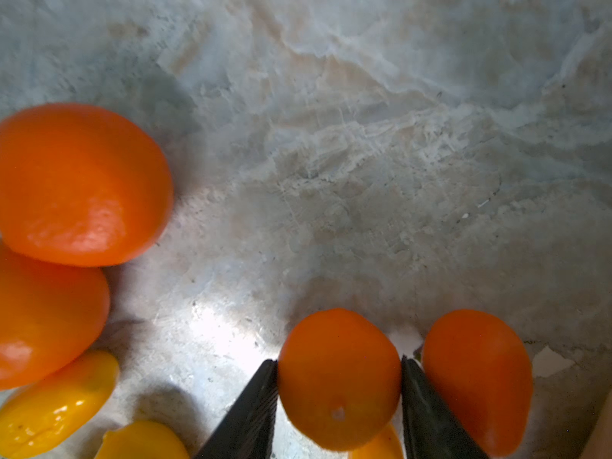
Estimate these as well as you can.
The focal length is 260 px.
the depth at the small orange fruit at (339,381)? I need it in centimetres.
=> Maybe 7.7 cm.
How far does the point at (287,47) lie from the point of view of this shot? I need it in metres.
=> Its depth is about 0.090 m.
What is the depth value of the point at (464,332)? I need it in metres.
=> 0.083 m.
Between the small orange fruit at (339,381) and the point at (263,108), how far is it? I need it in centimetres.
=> Roughly 8.8 cm in a straight line.
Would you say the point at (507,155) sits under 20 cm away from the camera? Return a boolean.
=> true
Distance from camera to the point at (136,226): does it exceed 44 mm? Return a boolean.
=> true
